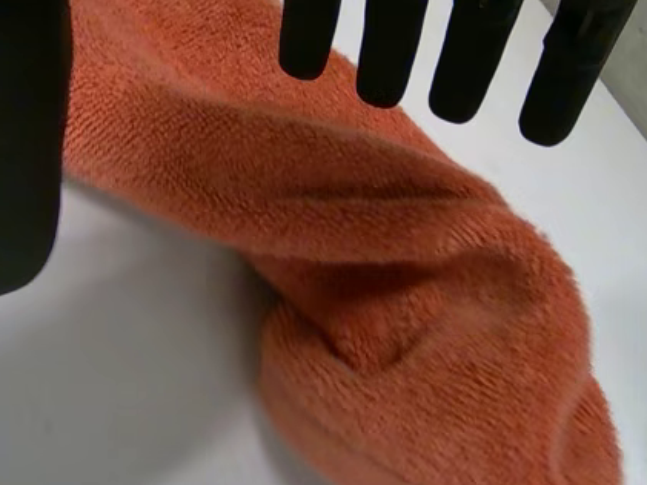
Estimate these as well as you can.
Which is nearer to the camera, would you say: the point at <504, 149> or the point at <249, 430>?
Of the point at <504, 149> and the point at <249, 430>, the lower depth value goes to the point at <249, 430>.
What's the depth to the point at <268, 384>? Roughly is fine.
The estimated depth of the point at <268, 384> from the camera is 196 mm.
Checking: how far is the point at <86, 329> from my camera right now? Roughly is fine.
Relative to the camera, the point at <86, 329> sits at a depth of 178 mm.
